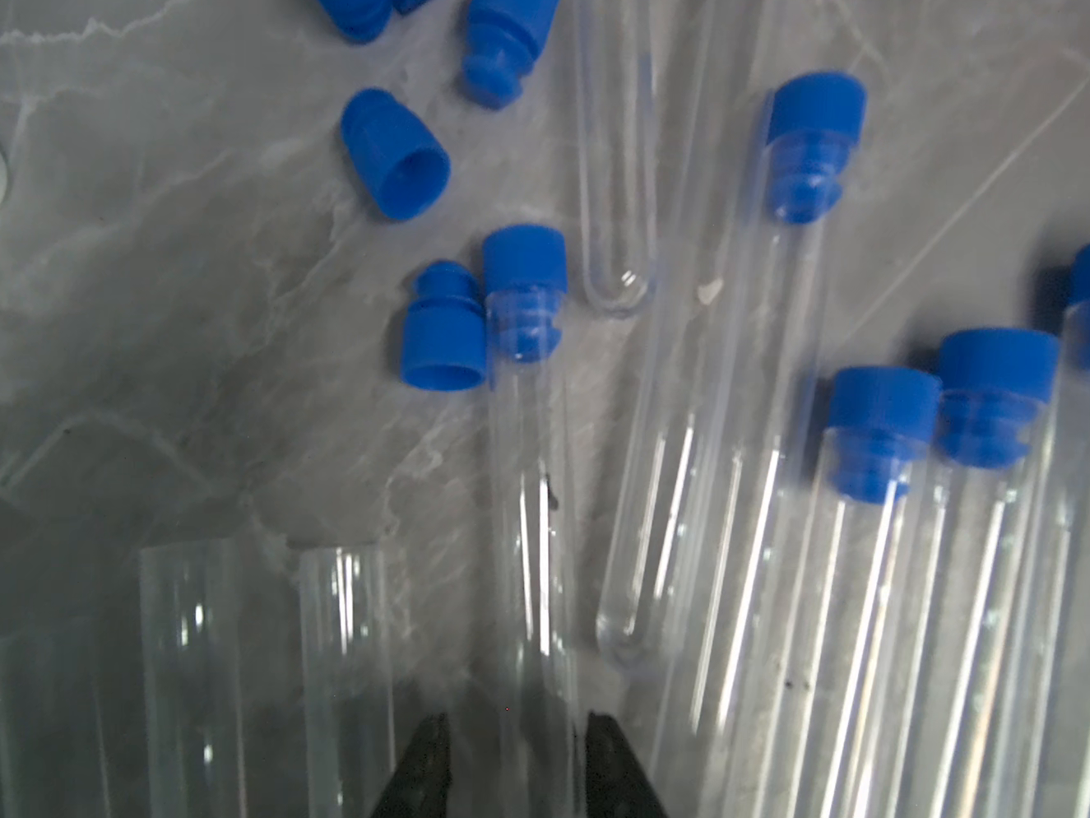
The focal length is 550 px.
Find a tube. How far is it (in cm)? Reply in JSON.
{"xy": [526, 252], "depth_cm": 9.8}
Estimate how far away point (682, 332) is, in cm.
10.6
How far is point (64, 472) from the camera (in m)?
0.114
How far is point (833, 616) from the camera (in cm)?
10.0
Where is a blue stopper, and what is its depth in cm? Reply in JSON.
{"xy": [400, 159], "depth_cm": 9.9}
